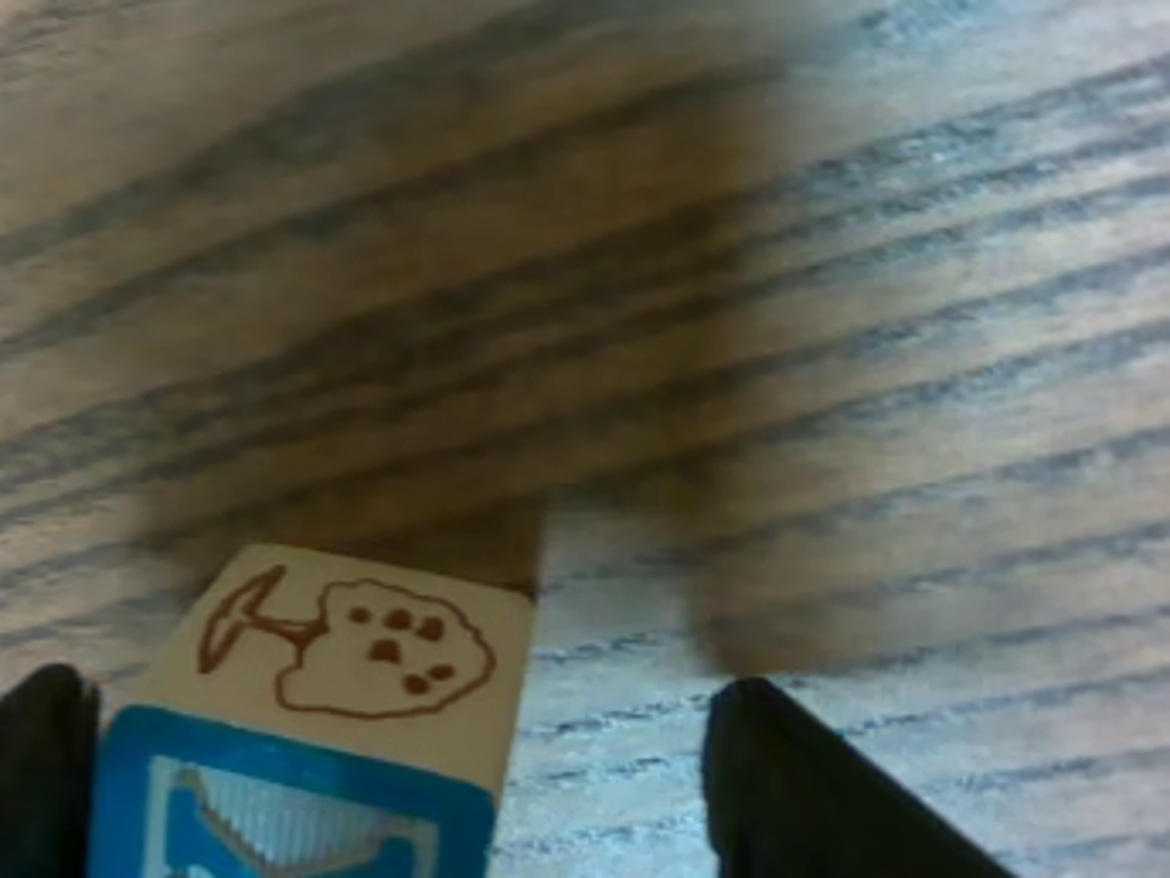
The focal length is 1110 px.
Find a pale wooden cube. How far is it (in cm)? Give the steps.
Position in the image: (307, 746)
Edges: (106, 734), (500, 791)
Apparent size = √((500 − 106)² + (791 − 734)²) = 398 px
Real size ≈ 3.0 cm
Distance = focal length × real size / apparent size = 1110 × 3.0 / 398 = 8.4 cm
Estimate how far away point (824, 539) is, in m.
0.102
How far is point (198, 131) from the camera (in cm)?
10.5
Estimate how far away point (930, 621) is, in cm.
10.2
